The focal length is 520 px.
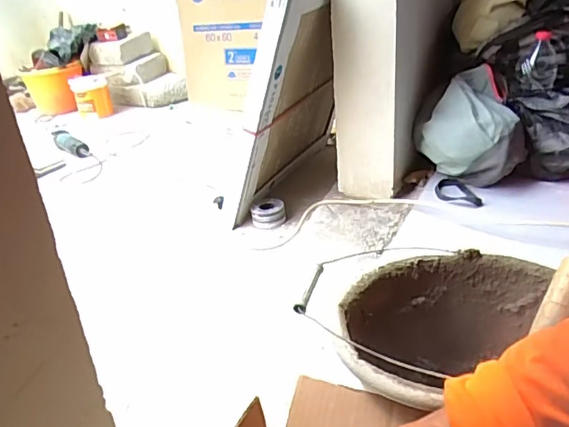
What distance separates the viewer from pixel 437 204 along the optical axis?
118.6 cm

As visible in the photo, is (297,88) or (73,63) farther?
(73,63)

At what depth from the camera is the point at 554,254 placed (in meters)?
1.018

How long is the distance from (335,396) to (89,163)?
65.11 inches

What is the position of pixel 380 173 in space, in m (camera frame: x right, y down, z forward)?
(0.237, -0.099, 1.293)

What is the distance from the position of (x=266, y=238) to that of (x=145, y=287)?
1.686 ft

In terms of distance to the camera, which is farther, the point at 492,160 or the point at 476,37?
the point at 476,37

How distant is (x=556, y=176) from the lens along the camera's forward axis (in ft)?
4.084

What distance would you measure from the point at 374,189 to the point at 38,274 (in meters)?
0.996

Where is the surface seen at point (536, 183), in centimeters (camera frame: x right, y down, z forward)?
(60.0, -7.2, 125.7)

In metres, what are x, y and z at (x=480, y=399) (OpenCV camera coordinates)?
(0.135, 0.129, 0.362)

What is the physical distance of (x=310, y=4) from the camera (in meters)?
1.091

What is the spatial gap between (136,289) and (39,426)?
3.920ft

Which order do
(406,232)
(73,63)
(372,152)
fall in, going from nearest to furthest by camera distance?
1. (406,232)
2. (372,152)
3. (73,63)

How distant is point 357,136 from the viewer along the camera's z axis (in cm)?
127.6

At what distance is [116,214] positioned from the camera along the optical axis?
1758 millimetres

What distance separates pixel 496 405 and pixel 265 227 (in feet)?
3.248

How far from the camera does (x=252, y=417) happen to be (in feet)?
1.562

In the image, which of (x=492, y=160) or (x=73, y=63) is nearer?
(x=492, y=160)

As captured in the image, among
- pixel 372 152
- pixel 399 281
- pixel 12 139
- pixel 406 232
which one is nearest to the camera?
pixel 12 139

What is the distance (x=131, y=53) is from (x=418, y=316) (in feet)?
7.849

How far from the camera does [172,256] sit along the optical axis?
1551mm

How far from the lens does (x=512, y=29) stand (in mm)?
1290
